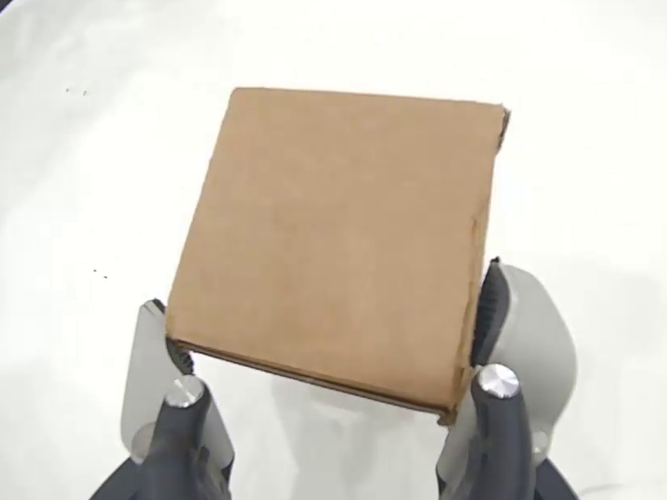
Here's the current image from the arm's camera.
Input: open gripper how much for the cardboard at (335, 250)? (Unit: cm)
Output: 7.9 cm
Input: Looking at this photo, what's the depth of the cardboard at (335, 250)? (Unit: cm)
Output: 9.9 cm
